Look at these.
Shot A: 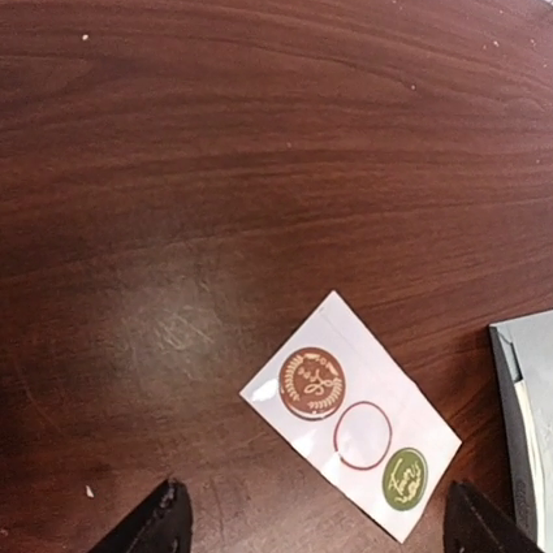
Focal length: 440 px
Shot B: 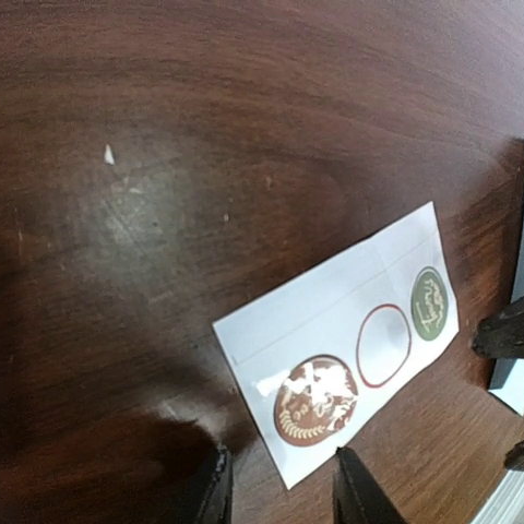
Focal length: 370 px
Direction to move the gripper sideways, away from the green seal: left.
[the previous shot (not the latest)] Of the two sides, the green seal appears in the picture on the right.
